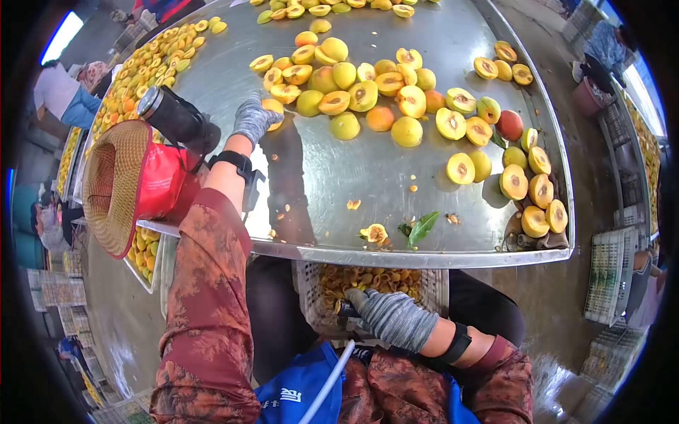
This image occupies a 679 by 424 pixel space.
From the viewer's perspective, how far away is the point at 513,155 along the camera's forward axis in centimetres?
32.9

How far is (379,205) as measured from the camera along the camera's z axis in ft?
1.193

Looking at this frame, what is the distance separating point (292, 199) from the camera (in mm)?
380

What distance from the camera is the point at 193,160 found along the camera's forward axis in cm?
42.5

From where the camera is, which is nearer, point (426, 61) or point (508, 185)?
point (508, 185)

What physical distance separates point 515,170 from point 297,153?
1.358 ft

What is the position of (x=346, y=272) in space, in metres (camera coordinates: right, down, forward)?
(0.010, 0.206, 0.632)

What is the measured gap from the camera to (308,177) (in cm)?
38.3

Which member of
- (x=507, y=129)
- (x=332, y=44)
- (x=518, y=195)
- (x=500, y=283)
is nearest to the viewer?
(x=518, y=195)

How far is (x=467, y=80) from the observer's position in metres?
0.382

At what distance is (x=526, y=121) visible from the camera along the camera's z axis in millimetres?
344

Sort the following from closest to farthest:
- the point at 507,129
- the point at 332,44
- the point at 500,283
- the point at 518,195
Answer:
the point at 518,195
the point at 507,129
the point at 332,44
the point at 500,283

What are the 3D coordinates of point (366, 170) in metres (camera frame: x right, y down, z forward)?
(0.041, -0.058, 0.379)

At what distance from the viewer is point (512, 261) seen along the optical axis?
272mm

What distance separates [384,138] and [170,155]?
461 mm

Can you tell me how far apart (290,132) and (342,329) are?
1.473 feet

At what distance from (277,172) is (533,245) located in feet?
1.683

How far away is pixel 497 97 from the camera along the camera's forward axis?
1.196 ft

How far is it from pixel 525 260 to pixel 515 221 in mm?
89

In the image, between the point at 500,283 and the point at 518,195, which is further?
the point at 500,283

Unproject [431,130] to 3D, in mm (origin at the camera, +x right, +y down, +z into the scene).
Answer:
(169, -140, 377)

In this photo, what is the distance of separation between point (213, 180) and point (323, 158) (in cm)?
20.0
